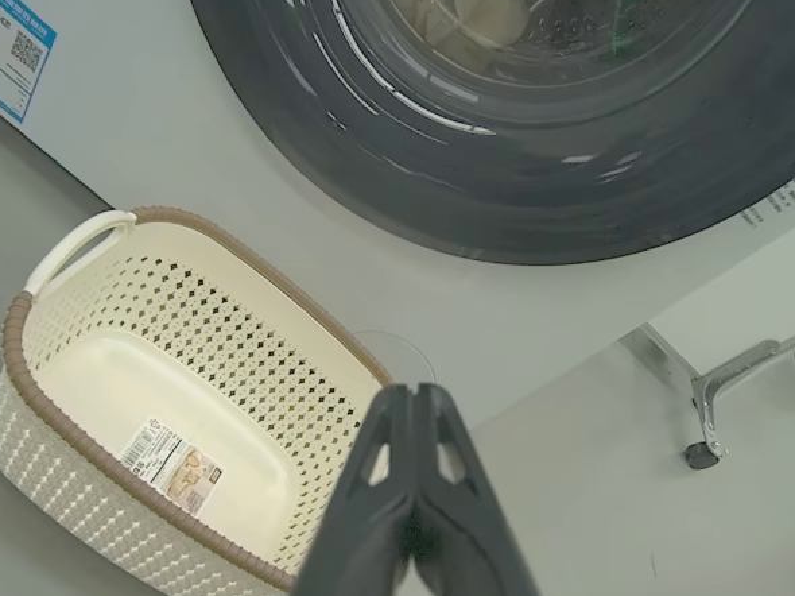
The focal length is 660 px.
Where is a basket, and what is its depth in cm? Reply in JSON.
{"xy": [190, 384], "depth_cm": 57.3}
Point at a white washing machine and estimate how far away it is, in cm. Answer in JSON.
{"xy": [496, 64], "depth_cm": 48.3}
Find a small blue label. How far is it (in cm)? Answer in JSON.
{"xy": [11, 43], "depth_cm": 53.6}
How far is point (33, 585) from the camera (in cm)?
41.6
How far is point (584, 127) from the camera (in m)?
0.458
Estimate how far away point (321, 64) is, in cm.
46.0
